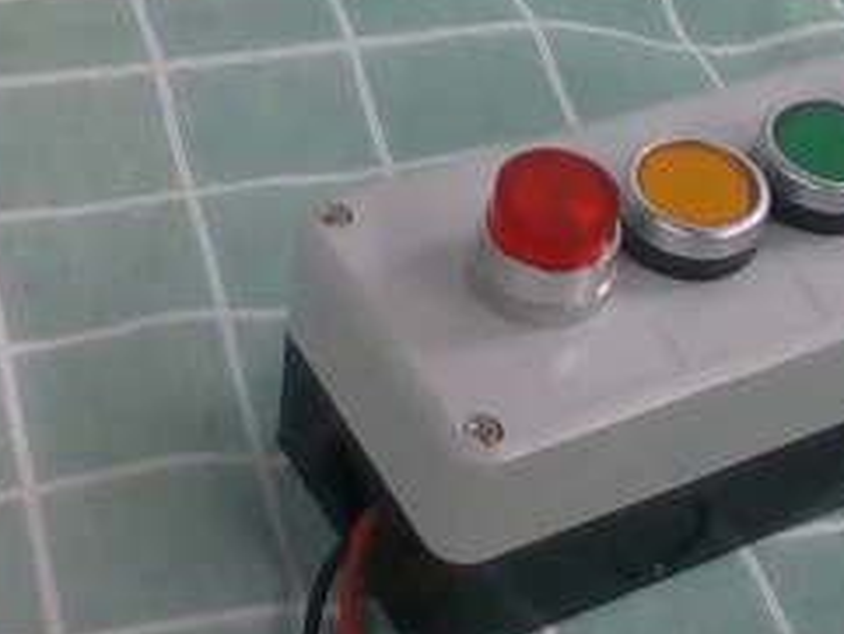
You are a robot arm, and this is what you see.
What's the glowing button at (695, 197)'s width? I'd estimate 2.8 centimetres.
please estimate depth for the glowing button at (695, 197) Maybe 40.2 centimetres.
